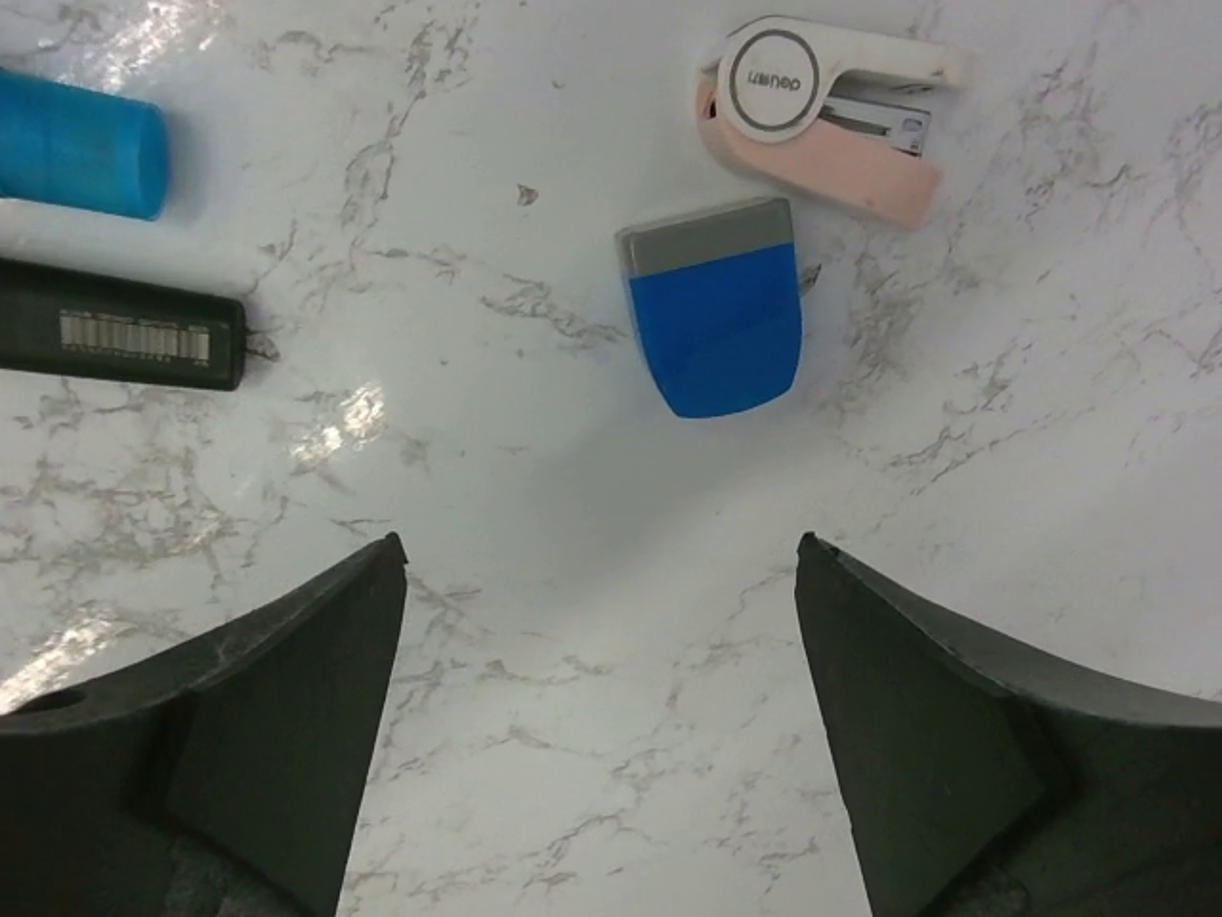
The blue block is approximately 4.3 cm in width.
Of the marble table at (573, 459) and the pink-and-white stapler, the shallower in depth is the pink-and-white stapler.
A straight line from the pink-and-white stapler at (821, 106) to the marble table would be 11.3 cm long.
